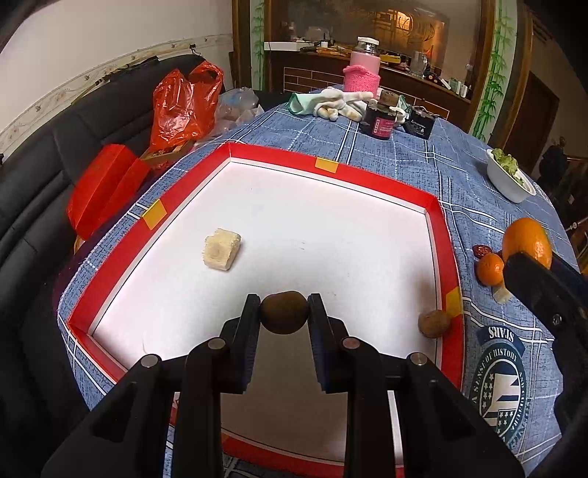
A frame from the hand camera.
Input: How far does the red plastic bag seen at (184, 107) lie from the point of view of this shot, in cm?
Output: Depth: 65.0 cm.
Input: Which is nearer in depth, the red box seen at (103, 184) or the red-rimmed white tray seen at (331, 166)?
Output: That would be the red-rimmed white tray.
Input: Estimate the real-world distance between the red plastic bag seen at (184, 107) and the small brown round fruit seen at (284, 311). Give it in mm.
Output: My estimate is 824 mm.
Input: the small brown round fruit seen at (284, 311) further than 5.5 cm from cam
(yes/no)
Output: yes
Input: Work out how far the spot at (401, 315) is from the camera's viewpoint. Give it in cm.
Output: The camera is 15.0 cm from the spot at (401, 315).
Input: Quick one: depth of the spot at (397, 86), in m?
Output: Estimated at 0.849 m.
